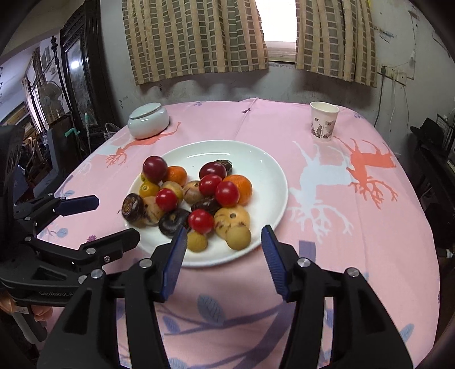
1. what move in the camera's directions, left/right, up/down and forward/back, gets the small red tomato at pixel column 226, row 194 to where the white plate at pixel column 266, row 208 is? Report lengths in centimeters. Count right and down and forward as positive.
(5.7, 2.2, 3.6)
2. width of the small red tomato at pixel column 226, row 194 less than 1cm? Answer yes or no.
No
